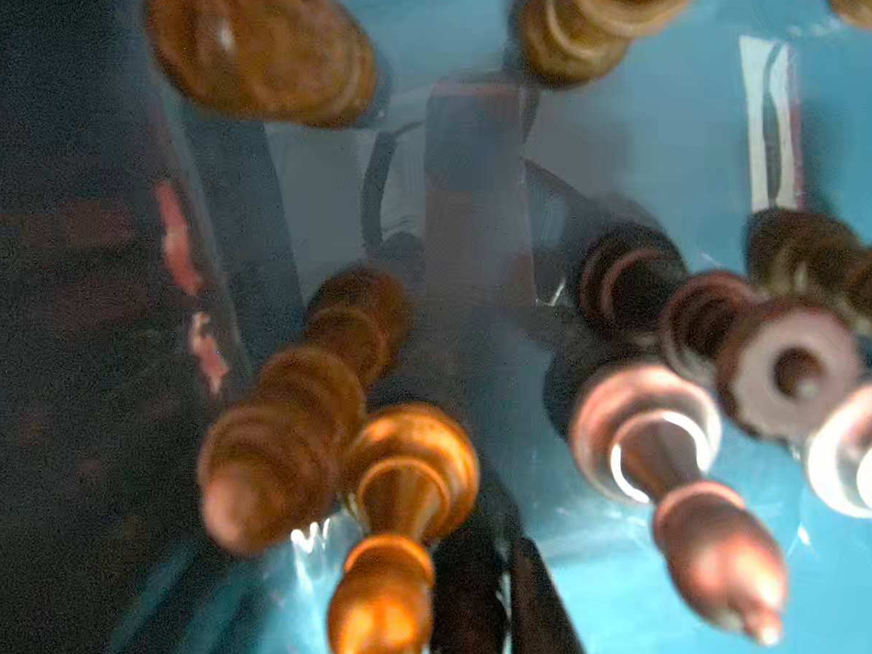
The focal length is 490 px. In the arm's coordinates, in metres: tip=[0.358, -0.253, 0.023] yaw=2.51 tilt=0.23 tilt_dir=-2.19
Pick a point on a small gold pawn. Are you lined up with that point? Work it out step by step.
Small gold pawn: at (412, 459)
Where the gripper would land: (455, 564)
Error right in the picture ≈ -0.007 m
Error up in the picture ≈ 0.030 m
Picture right, in the arm's axes = (cos(yaw), sin(yaw)) = (cos(2.51), sin(2.51)) = (-0.807, 0.590)
Picture up, in the arm's axes = (-sin(yaw), cos(yaw)) = (-0.590, -0.807)
Move = error right · picture right + error up · picture up = -0.007 · (-0.807, 0.590) + 0.030 · (-0.590, -0.807) = (-0.012, -0.028) m
Target = tip + move = (0.358, -0.253) + (-0.012, -0.028) = (0.346, -0.281) m
Length of the move = √((-0.012)² + (-0.028)²) = 0.030 m
Lined up (within 0.02 m)? 0.030 ≥ 0.02, so no
